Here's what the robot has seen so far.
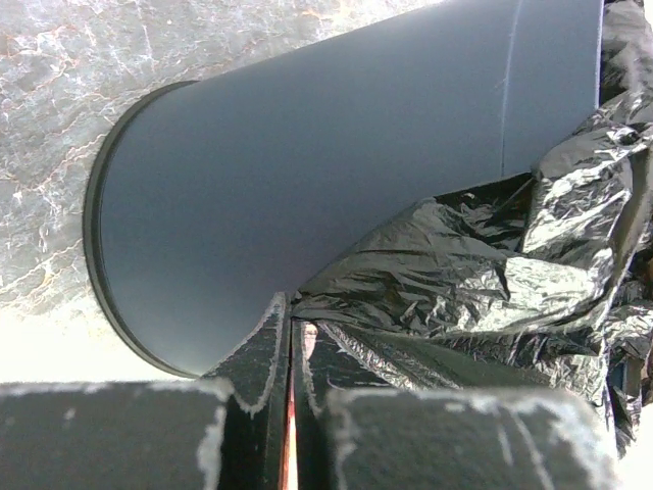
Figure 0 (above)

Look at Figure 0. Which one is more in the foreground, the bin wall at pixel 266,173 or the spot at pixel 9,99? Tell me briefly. The bin wall at pixel 266,173.
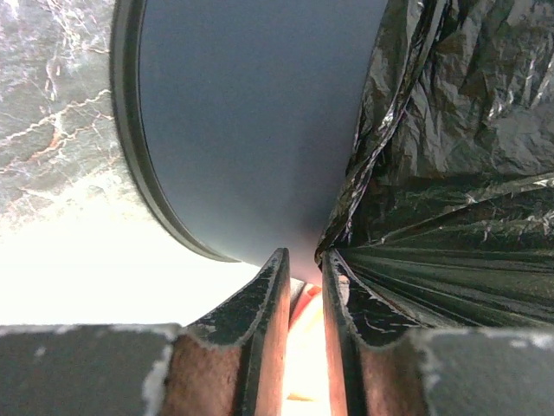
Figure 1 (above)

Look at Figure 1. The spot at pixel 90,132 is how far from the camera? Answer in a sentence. I'd estimate 17.0 centimeters.
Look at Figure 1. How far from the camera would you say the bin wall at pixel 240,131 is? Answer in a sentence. It's about 14.9 centimeters away.
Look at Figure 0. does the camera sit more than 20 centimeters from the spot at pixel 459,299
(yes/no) no
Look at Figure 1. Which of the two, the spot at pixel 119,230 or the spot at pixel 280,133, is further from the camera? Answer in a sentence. The spot at pixel 119,230, it's more distant.
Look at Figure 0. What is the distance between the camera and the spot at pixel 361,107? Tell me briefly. Close to 16.5 centimeters.
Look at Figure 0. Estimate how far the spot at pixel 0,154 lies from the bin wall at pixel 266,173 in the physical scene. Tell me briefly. Close to 15.6 centimeters.
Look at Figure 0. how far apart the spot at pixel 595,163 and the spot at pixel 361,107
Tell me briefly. 7.8 centimeters
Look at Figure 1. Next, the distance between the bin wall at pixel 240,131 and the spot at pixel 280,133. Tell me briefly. Approximately 1.8 centimeters.
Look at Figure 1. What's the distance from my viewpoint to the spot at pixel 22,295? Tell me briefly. Around 16.1 centimeters.
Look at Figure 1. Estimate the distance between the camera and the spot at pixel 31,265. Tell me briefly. Around 16.1 centimeters.
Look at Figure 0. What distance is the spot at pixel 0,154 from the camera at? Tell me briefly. Roughly 22.4 centimeters.
